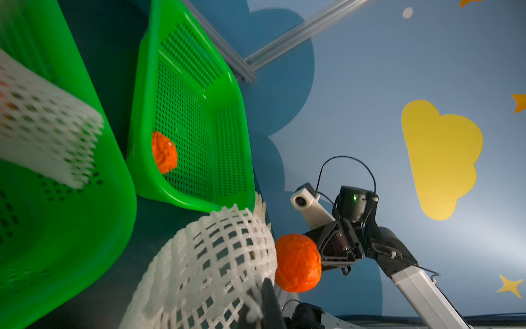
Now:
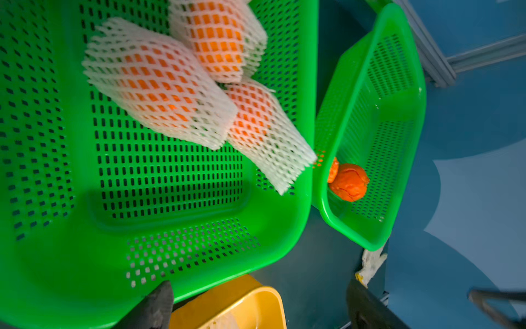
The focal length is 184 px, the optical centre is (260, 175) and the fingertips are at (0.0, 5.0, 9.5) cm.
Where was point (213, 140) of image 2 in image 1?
out of view
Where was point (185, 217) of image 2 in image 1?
out of view
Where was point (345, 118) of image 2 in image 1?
[147, 91]
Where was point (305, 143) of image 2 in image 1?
[68, 96]
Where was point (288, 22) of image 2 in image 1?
out of view
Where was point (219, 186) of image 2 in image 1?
out of view
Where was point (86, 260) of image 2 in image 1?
out of view
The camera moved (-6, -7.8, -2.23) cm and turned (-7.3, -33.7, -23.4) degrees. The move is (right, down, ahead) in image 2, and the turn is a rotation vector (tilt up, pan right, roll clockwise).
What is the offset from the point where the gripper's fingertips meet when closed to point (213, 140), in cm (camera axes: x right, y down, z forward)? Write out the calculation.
In image 1: out of view, so can't triangulate
Depth by eye ≈ 18.4 cm
Right of the camera ≈ -4.7 cm
Down from the camera ≈ -3.2 cm
Offset = (right, down, depth) - fingertips = (-4.7, -3.2, 18.4) - (0.0, 5.0, 9.5) = (-4.7, -8.2, 8.9) cm
Between the fingers? no
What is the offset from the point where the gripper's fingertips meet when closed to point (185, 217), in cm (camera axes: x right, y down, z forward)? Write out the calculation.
In image 1: out of view, so can't triangulate
Depth by eye ≈ 23.9 cm
Right of the camera ≈ -9.7 cm
Down from the camera ≈ 5.0 cm
Offset = (right, down, depth) - fingertips = (-9.7, 5.0, 23.9) - (0.0, 5.0, 9.5) = (-9.7, 0.0, 14.4) cm
Between the fingers? no
